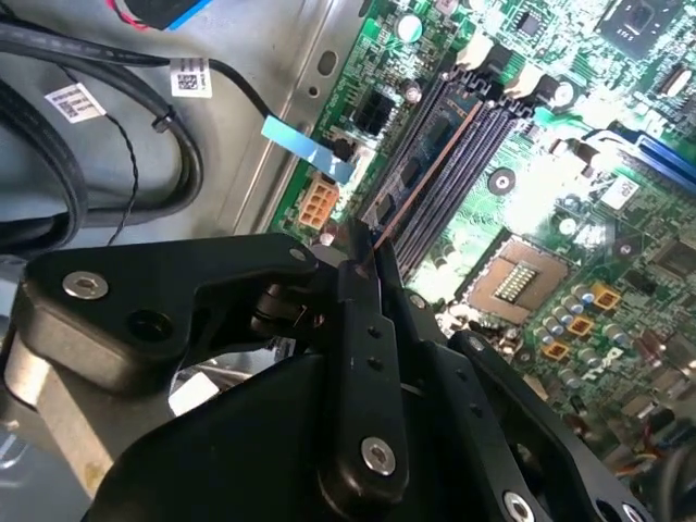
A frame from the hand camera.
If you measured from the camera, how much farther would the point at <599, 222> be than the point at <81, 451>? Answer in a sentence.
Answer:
Compared with the point at <81, 451>, the point at <599, 222> is farther from the lens by 13.3 cm.
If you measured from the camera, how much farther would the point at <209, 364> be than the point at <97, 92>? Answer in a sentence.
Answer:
Compared with the point at <97, 92>, the point at <209, 364> is farther from the lens by 6.9 cm.
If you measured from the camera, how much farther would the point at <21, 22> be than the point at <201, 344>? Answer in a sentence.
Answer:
Compared with the point at <201, 344>, the point at <21, 22> is farther from the lens by 3.7 cm.
